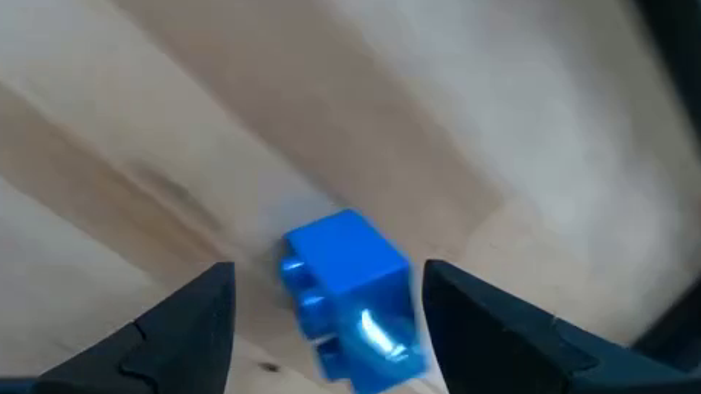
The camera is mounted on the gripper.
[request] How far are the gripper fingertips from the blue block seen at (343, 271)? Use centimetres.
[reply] 0.5 cm
